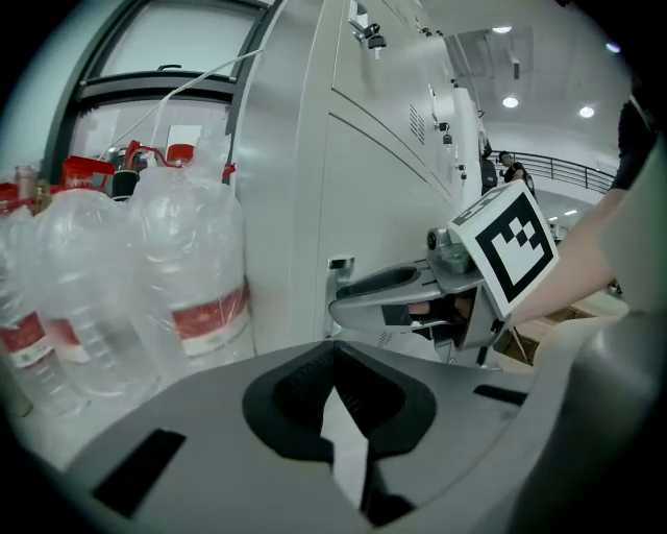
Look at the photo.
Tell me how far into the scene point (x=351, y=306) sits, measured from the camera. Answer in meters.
It's about 0.151 metres away.
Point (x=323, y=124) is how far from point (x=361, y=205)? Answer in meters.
The distance is about 0.110 metres.
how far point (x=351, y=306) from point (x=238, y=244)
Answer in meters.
0.246 metres or so.
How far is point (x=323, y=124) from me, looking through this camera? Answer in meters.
That's 0.136 metres.
